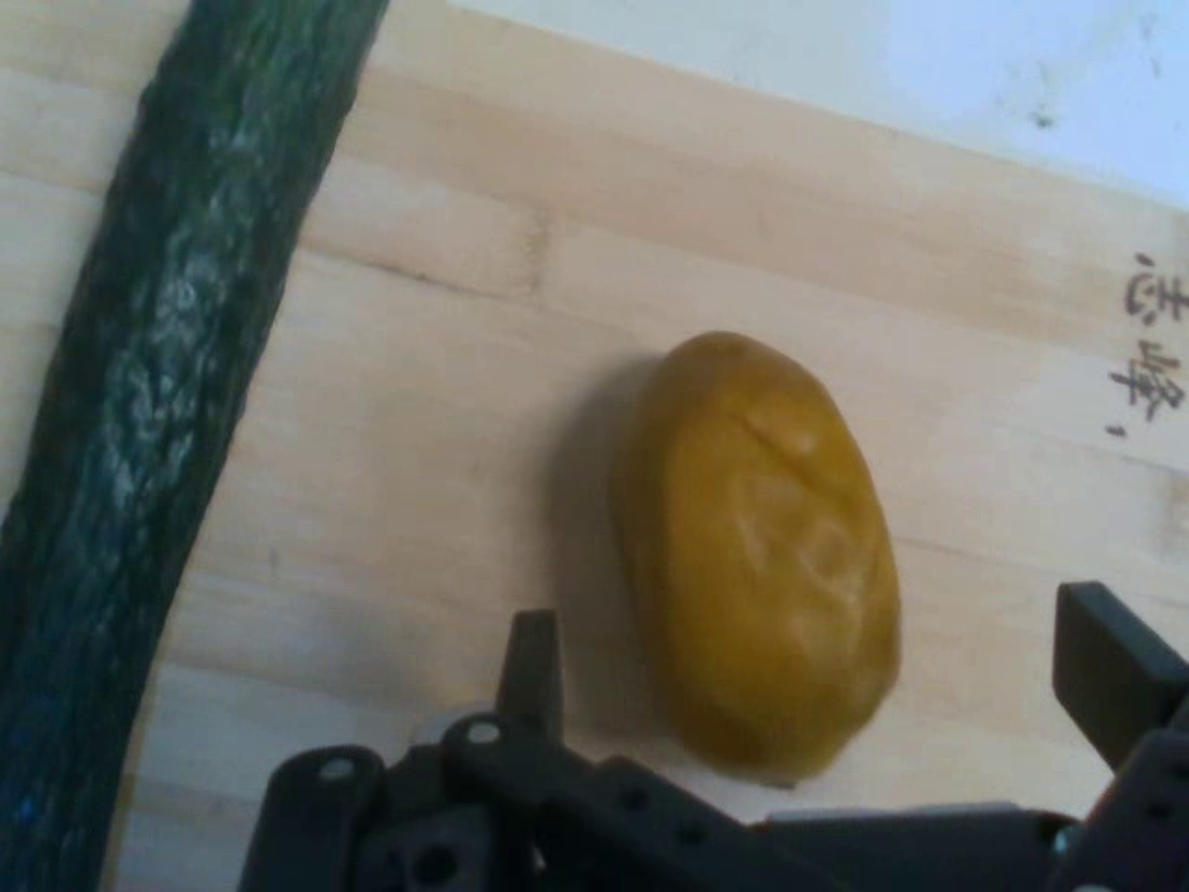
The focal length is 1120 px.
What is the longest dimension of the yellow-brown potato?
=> about 8 cm
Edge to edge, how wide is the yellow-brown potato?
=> about 5 cm
